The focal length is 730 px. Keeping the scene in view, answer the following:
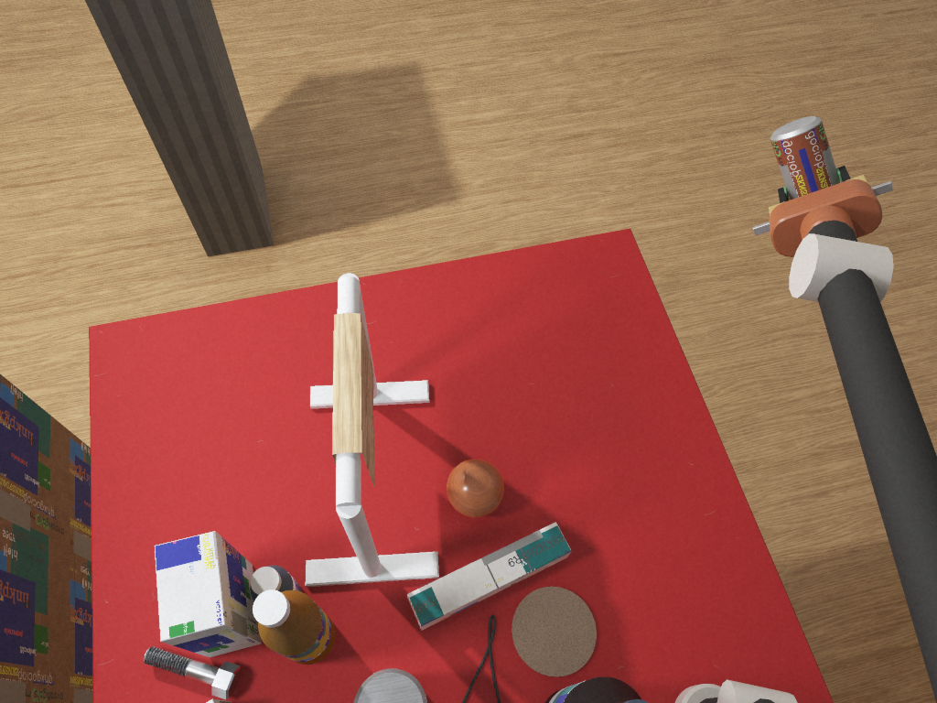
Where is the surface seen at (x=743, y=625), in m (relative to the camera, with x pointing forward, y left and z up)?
(0.876, -0.332, -0.331)

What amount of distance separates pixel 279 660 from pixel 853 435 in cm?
167.7

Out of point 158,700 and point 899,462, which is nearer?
point 899,462

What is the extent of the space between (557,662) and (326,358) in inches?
19.54

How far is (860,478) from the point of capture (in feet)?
6.208

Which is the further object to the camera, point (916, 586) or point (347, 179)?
point (347, 179)

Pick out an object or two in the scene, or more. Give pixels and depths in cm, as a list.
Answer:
- box [205, 596]: 70.6 cm
- bottle [294, 625]: 69.0 cm

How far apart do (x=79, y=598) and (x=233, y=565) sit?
0.605 metres

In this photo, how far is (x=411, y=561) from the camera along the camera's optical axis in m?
0.883

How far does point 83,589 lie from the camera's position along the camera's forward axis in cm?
123.2

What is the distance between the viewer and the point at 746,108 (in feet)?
8.197

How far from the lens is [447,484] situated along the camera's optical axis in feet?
2.936

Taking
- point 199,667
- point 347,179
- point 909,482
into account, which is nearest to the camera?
point 909,482

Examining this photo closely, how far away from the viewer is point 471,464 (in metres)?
0.889

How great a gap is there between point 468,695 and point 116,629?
41.5cm

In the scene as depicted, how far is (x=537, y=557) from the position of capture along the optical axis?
2.841ft

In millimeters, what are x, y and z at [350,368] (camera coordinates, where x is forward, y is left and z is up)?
(683, 111, -16)

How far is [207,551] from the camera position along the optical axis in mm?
726
